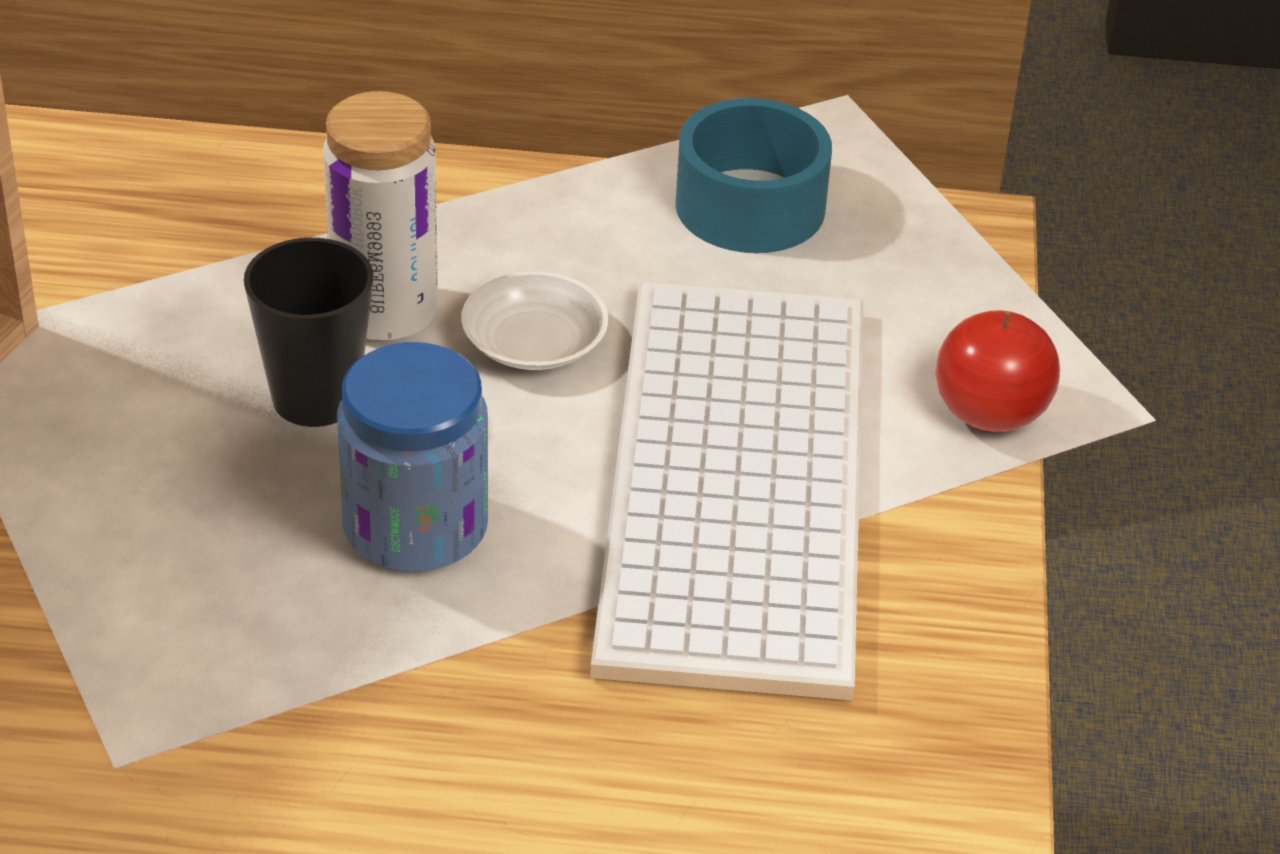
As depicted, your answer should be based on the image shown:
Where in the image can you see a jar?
[386, 204]

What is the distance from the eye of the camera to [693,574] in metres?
1.317

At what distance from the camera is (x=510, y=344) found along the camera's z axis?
1.461 meters

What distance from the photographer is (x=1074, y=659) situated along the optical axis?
2.160 metres

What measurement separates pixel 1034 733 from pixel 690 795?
175 millimetres

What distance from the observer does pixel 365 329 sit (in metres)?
1.383

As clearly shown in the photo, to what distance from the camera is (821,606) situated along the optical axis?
4.263 ft

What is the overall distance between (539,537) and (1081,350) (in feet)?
1.143

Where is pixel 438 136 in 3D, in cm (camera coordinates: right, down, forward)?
(-15.6, -22.4, 199.2)

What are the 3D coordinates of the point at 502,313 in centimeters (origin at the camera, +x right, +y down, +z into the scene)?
(-7.9, -6.5, 147.9)

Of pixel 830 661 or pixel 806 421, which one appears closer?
pixel 830 661

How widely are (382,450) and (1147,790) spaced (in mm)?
986

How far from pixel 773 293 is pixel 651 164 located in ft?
0.515

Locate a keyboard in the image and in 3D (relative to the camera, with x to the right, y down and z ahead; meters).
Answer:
(736, 495), at (0.051, 0.036, 1.362)

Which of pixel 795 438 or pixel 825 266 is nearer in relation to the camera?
pixel 795 438

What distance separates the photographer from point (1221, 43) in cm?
280.9

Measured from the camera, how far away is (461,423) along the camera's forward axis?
4.177ft

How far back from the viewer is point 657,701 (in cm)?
127.1

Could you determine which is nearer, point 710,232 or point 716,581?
point 716,581
